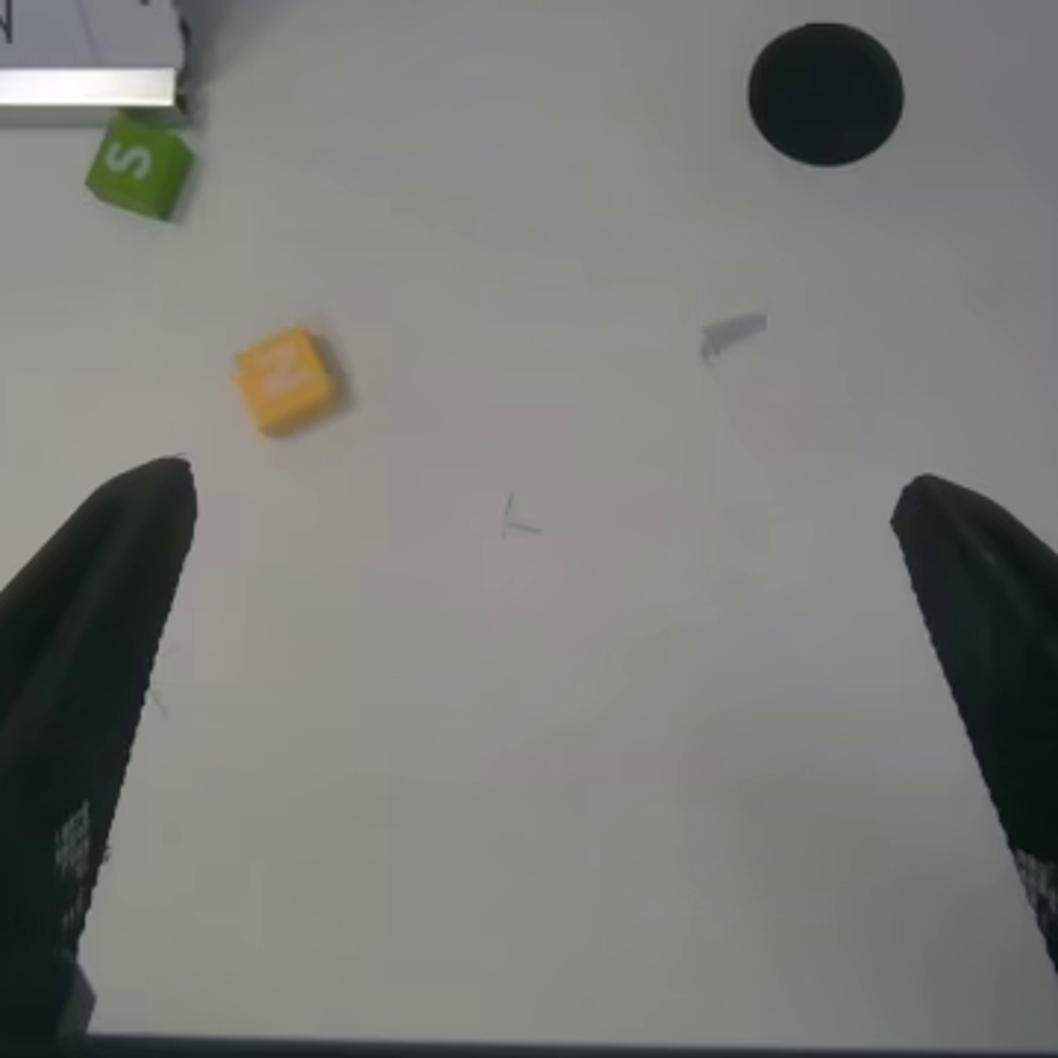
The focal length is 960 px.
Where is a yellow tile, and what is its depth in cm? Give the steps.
Position in the image: (283, 377)
Edge pixels: (264, 341), (305, 422)
Size in the image = sqrt((305 - 264)**2 + (422 - 341)**2) = 91 px
Actual size ~ 3.4 cm
Distance = focal length * actual size / size in the image = 960 * 3.4 / 91 = 35.9 cm
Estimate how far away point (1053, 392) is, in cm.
35.0
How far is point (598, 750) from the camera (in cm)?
34.2
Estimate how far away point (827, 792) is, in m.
0.337
